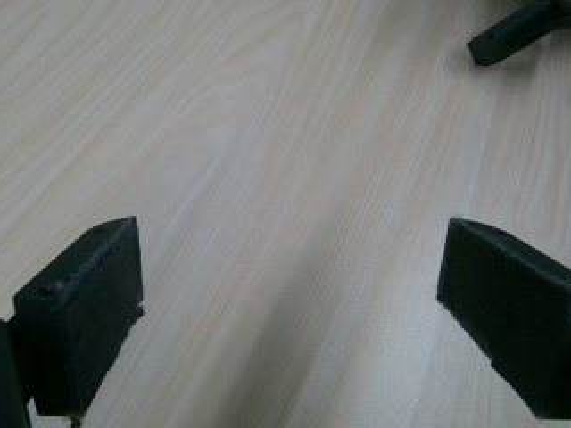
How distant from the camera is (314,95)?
21.9cm

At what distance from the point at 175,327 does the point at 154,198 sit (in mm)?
61

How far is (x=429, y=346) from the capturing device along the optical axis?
0.162m

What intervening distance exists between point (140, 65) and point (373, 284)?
0.174 metres

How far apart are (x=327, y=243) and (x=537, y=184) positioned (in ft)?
0.387

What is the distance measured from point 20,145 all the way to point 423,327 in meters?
0.207

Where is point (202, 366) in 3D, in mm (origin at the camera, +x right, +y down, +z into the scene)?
(-32, 59, 147)

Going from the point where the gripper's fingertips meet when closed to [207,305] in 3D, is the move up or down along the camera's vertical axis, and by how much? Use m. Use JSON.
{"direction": "down", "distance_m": 0.030}

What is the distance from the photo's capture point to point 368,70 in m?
0.234

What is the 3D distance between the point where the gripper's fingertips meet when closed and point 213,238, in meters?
0.067

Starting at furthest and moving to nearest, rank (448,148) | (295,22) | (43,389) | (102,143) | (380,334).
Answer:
(295,22), (448,148), (102,143), (380,334), (43,389)

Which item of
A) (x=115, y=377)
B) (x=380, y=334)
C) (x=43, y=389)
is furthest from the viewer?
(x=380, y=334)

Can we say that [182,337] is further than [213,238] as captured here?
No

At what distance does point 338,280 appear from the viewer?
0.170 m

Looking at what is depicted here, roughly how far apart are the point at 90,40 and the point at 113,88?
0.044 metres

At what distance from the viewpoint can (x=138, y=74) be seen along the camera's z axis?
0.213 metres

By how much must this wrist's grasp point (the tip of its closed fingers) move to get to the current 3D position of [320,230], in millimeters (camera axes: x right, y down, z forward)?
(15, 0, 66)

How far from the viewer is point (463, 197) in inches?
7.80

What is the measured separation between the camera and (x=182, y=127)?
19.9cm

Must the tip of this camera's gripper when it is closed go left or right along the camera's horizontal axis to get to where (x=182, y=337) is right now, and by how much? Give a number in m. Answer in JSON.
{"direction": "left", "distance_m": 0.042}

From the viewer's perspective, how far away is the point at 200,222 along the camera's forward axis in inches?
6.90

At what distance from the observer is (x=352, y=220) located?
0.185 m

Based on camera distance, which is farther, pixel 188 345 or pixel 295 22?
pixel 295 22

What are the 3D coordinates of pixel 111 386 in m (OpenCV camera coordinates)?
(-0.065, 0.065, 0.140)

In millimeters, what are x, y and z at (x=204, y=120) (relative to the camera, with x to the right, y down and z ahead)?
(-43, -50, 203)

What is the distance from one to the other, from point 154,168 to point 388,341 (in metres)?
0.131
